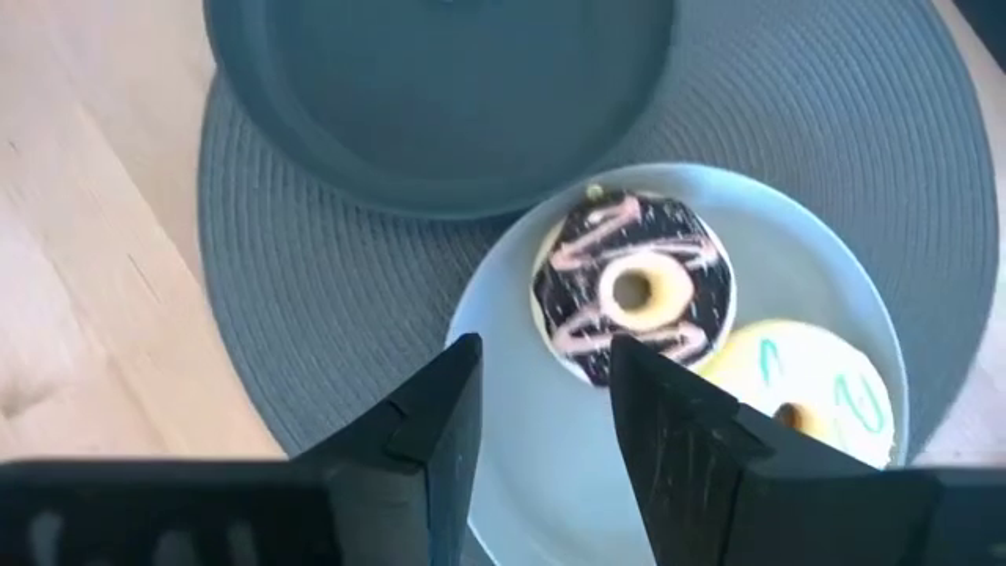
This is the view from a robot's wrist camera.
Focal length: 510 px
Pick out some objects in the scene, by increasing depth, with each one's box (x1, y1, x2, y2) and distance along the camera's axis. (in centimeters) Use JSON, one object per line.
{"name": "white frosted donut", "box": [699, 321, 894, 469], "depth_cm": 19.9}
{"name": "chocolate frosted donut", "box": [531, 186, 736, 387], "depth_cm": 20.3}
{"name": "light blue plate", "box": [446, 164, 909, 566], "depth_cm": 22.0}
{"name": "dark teal plate", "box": [204, 0, 674, 219], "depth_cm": 22.7}
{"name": "gray round placemat", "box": [200, 0, 998, 454], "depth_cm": 24.7}

